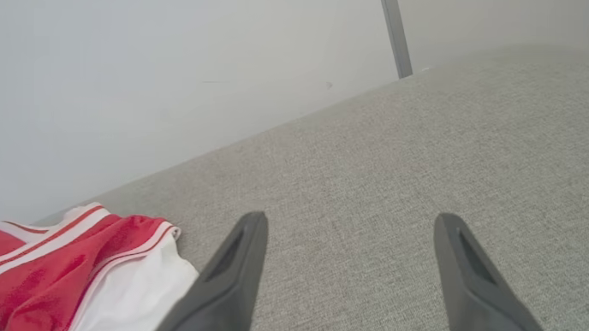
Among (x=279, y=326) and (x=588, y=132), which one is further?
(x=588, y=132)

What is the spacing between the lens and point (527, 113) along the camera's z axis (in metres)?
0.29

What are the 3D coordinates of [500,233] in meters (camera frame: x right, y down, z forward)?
(0.105, 0.034, 0.205)

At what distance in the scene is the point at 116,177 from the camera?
620 millimetres

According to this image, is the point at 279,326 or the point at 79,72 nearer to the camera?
the point at 279,326

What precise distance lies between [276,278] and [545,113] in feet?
0.72

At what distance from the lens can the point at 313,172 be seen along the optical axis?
30.9 cm

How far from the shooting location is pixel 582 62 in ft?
1.11

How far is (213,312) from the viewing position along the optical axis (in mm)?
80

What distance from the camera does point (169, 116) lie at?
0.59m

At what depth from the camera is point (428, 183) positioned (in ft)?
0.84

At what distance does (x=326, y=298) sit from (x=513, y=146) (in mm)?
159

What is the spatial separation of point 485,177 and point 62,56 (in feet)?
1.67

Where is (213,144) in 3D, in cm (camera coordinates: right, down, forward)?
(-11.2, -3.1, 62.0)

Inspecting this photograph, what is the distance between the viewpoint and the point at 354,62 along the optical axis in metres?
0.60

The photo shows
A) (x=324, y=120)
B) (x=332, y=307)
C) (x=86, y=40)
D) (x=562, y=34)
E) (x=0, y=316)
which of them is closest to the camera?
(x=332, y=307)

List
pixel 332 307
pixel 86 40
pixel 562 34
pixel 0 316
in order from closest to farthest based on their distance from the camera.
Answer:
pixel 332 307 < pixel 0 316 < pixel 86 40 < pixel 562 34

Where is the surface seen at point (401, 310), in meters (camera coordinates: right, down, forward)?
(0.049, 0.066, 0.186)

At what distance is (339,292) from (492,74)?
265 millimetres

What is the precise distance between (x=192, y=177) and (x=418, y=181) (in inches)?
7.72

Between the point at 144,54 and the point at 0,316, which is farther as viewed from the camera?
the point at 144,54

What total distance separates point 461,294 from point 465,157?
204 millimetres

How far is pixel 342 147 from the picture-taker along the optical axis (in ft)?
1.07
